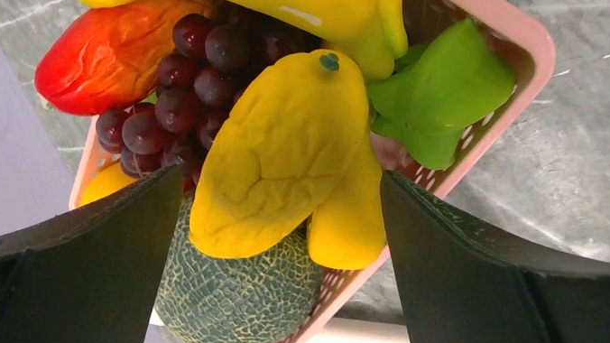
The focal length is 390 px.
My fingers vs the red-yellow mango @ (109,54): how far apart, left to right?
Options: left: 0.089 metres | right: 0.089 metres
left: 0.089 metres
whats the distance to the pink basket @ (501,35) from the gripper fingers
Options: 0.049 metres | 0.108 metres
0.108 metres
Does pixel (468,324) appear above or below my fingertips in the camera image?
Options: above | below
below
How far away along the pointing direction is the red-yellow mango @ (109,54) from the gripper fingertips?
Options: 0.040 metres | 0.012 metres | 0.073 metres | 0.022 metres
0.073 metres
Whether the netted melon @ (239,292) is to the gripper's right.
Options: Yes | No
No
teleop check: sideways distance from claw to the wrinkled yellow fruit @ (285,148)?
Right: 0.002 metres
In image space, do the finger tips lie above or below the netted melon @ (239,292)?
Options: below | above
above
